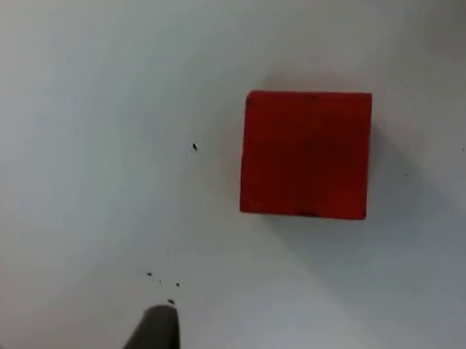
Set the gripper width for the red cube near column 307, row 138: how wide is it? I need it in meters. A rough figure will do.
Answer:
Roughly 0.05 m.
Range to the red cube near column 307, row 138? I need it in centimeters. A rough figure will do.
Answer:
22 cm or so.
